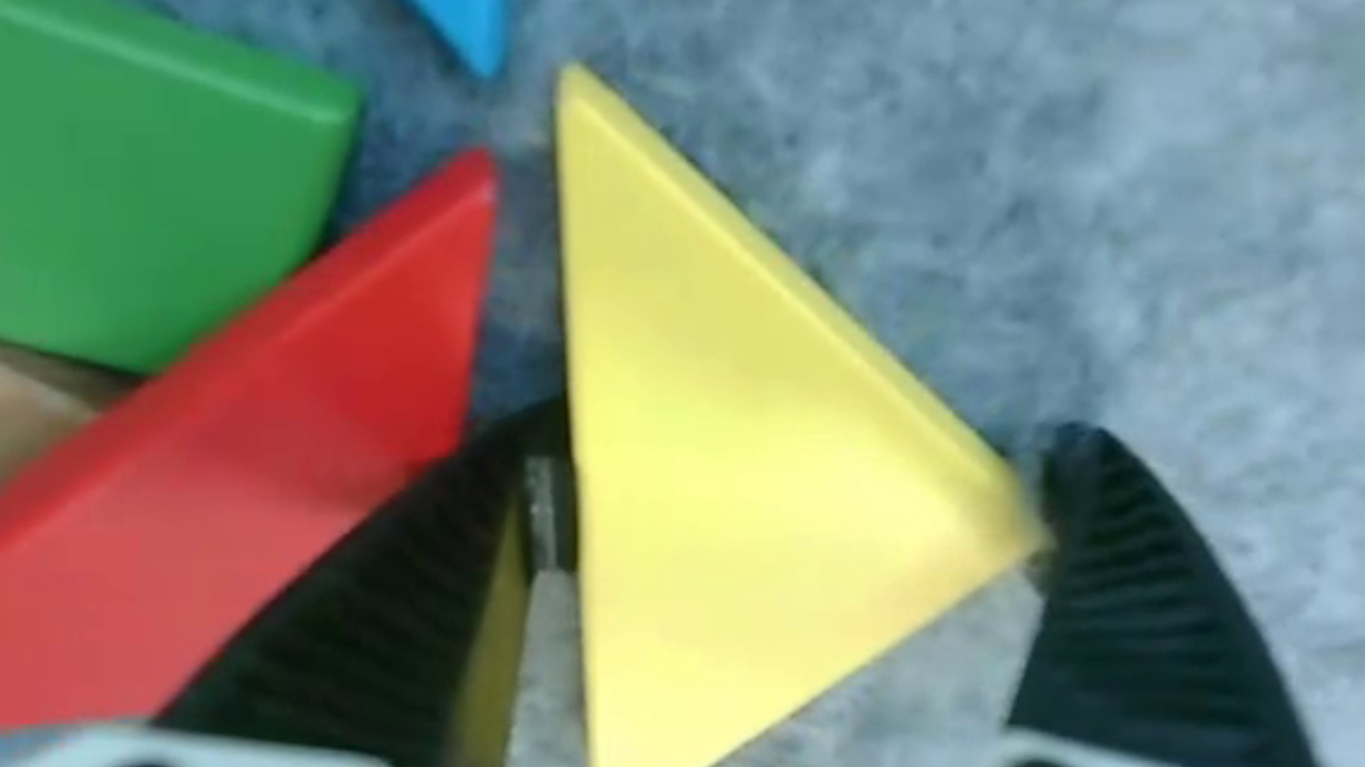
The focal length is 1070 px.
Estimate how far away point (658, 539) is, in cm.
10.8
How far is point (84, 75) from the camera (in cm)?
8.9
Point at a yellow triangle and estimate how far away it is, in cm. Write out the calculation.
Position in the image: (787, 508)
Endpoints: (574, 435), (955, 415)
Span in the image = √((955 − 574)² + (435 − 415)²) = 382 px
Physical span ≈ 3.8 cm
Depth = focal length × physical span / span in the image = 1070 × 3.8 / 382 = 10.6 cm
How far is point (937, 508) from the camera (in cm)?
10.9
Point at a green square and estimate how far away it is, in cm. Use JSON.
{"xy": [127, 170], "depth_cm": 9.3}
